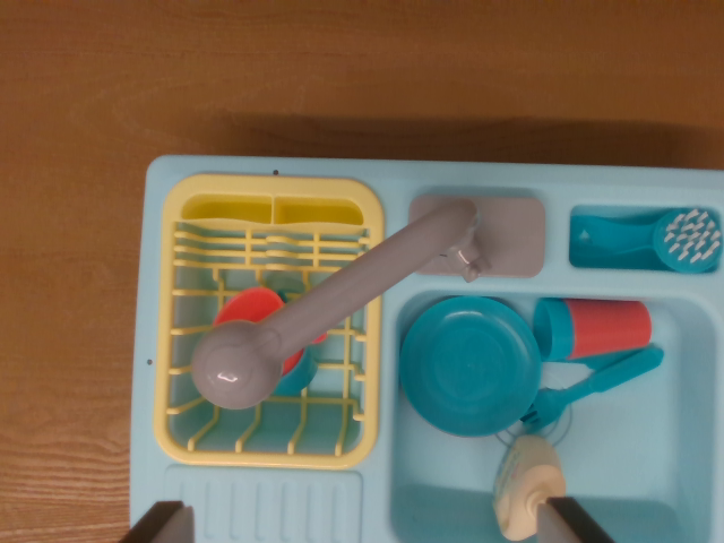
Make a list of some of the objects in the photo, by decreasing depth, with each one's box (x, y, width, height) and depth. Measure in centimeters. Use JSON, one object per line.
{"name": "teal toy fork", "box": [520, 347, 144, 86], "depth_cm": 49.0}
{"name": "blue toy sink", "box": [130, 157, 594, 386], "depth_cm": 48.9}
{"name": "yellow dish rack", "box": [154, 174, 229, 295], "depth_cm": 47.9}
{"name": "red and teal cup", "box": [534, 299, 118, 62], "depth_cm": 45.4}
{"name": "red and teal cup", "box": [214, 286, 103, 110], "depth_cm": 44.2}
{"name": "teal scrub brush", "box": [570, 208, 153, 66], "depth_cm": 42.3}
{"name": "cream plastic bottle", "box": [493, 436, 73, 105], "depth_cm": 41.8}
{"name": "gray toy faucet", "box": [192, 199, 293, 211], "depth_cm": 24.2}

